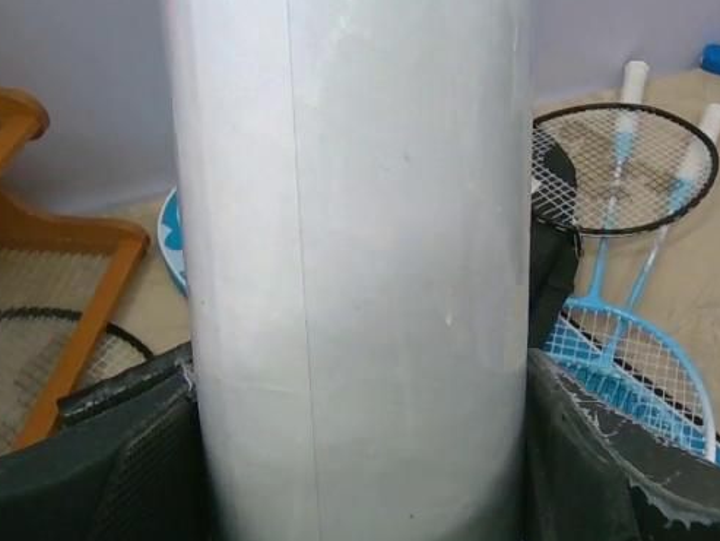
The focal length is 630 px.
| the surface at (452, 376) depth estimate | 9 cm |
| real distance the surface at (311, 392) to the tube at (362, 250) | 2 cm |
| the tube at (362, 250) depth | 9 cm |
